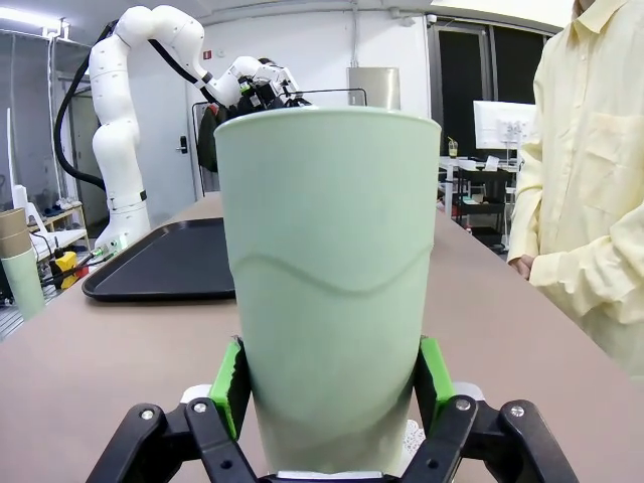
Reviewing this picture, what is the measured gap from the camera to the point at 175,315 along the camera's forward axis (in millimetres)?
342

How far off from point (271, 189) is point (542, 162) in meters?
0.682

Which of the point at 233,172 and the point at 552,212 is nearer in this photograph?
the point at 233,172

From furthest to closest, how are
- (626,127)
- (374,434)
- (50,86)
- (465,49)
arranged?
(465,49), (50,86), (626,127), (374,434)

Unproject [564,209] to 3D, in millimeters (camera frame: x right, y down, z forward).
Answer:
(387, -67, 497)

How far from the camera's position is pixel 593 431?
15.8 centimetres

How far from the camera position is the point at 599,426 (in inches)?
6.28

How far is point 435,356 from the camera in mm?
125

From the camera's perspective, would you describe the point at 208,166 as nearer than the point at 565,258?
No

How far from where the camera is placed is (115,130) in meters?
0.761

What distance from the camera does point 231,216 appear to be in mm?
104

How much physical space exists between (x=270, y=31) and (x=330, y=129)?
4.317 metres

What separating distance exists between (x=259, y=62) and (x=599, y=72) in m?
0.915

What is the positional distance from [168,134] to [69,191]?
136.7cm

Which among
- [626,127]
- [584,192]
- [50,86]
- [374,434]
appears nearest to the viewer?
[374,434]

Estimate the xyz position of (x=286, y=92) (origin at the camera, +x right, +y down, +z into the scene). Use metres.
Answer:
(-0.111, -0.463, 0.985)

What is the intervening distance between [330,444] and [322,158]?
0.094 m

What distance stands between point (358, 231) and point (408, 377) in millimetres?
61

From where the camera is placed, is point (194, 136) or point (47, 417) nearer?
point (47, 417)

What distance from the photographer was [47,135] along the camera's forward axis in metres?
2.716

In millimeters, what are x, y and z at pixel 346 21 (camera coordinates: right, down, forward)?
(251, -2595, 3541)

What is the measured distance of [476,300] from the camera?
1.107ft

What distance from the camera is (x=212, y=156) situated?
12.648ft
